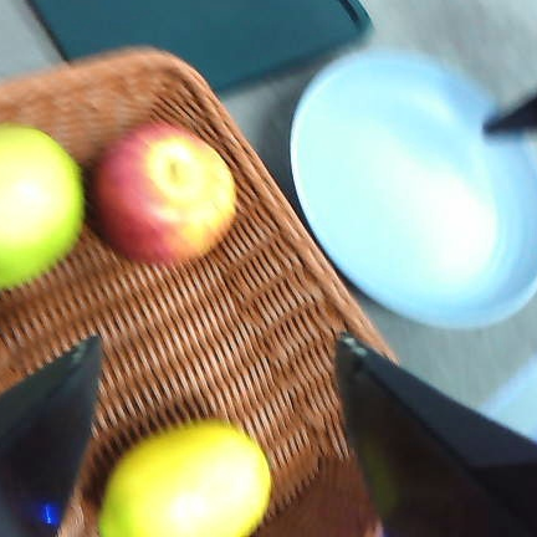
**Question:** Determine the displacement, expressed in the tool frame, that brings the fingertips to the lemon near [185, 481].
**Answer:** left: 0.6 inches; down: 4.4 inches; forward: 3.4 inches

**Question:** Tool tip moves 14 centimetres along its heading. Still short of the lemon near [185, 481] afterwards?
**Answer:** nope

